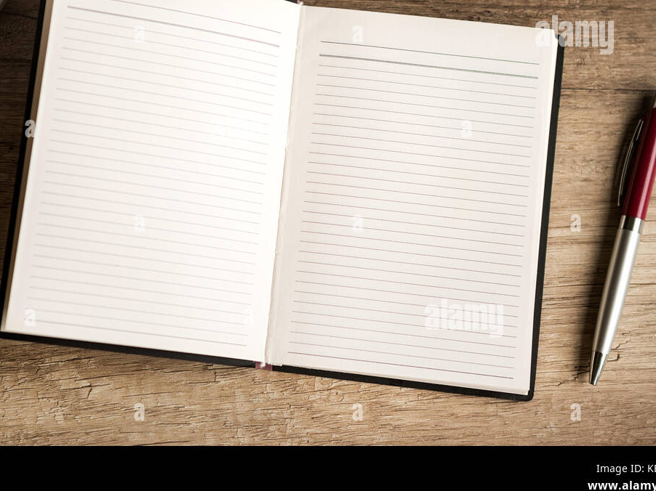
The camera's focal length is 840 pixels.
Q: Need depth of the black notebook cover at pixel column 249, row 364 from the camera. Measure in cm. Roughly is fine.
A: The black notebook cover at pixel column 249, row 364 sits about 39 centimeters away.
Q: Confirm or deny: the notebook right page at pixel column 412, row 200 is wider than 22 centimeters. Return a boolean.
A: false
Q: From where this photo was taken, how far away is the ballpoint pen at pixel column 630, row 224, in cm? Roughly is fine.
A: That's 42 centimeters.
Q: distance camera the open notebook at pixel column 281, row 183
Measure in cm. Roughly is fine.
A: Close to 40 centimeters.
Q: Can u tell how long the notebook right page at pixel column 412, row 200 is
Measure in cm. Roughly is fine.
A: It's 17 centimeters long.
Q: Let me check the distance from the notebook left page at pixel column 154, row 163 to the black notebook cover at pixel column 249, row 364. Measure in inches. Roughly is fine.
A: About 4 inches, straight-line.
